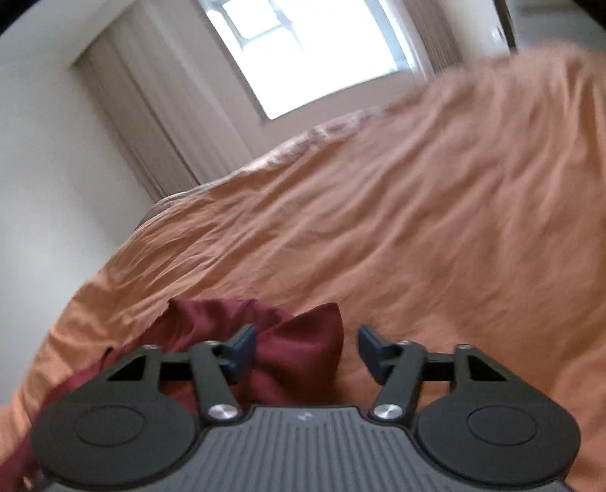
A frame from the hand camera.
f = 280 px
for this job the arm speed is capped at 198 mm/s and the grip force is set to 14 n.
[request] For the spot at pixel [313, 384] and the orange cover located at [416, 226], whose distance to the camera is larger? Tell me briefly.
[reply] The orange cover located at [416, 226], I'd say.
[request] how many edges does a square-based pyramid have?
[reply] eight edges
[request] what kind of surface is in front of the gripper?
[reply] it's a wrinkled orange cloth, like a cover spread over a bed.
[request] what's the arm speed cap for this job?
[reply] 198 mm/s
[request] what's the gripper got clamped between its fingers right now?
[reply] nothing, the fingers are open
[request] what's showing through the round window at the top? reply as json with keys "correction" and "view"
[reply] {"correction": "the window isn't round, it has straight edges", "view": "just bright light, no clear scenery"}
